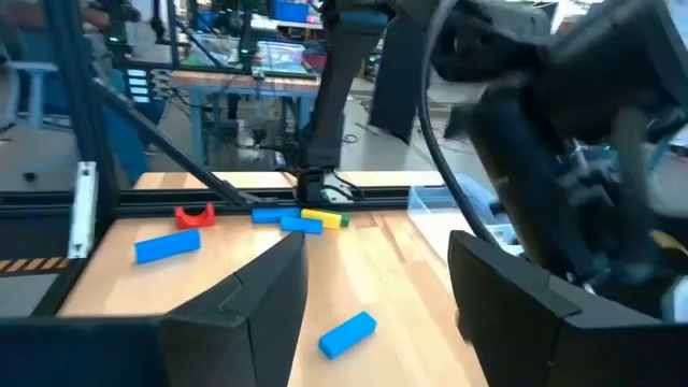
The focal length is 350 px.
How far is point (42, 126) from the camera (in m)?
1.888
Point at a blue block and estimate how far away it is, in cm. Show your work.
Position in the image: (340, 339)
Opposite edges: (322, 351), (372, 317)
Apparent span = sqrt((372 - 322)^2 + (351 - 317)^2) = 60 px
Real span: about 7.8 cm
Distance from the camera = focal length * real span / apparent span = 350 * 7.8 / 60 = 45.5 cm
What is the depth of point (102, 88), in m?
0.519
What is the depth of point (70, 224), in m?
0.572
